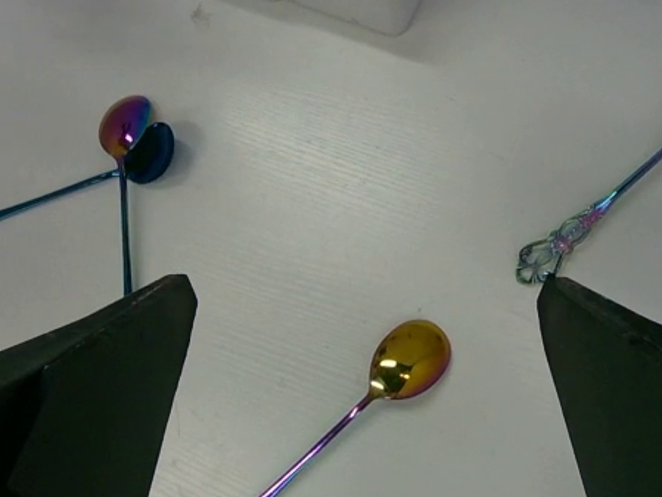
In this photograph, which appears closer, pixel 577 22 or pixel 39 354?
pixel 39 354

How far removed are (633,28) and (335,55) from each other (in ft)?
0.654

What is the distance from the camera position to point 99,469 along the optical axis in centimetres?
10.5

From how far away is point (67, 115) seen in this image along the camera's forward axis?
1.447 feet

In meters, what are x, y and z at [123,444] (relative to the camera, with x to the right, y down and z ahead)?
(-0.039, 0.037, 0.114)

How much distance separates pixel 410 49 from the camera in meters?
0.390

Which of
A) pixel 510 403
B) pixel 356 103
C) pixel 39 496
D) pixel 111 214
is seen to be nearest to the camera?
pixel 39 496

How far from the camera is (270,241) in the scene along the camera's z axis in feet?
1.281

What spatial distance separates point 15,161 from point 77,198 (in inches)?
2.51

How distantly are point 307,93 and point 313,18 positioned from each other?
0.058 metres

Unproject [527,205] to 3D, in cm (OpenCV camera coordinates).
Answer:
(12.3, -2.7, 35.7)

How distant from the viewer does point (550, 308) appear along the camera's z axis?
13.8 centimetres

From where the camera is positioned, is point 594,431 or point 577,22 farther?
point 577,22

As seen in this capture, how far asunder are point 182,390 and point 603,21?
36.7 centimetres

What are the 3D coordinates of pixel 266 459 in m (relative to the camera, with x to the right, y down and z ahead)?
(-0.039, 0.129, 0.369)

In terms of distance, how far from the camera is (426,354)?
1.136 feet

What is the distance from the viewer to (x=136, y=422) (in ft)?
0.393

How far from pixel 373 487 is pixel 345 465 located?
2.1 cm

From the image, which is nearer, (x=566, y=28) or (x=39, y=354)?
(x=39, y=354)

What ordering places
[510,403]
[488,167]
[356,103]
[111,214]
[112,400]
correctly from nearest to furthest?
[112,400] < [510,403] < [488,167] < [356,103] < [111,214]

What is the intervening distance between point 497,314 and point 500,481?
9.5cm

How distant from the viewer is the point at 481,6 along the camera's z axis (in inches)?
15.10

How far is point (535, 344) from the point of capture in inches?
13.56
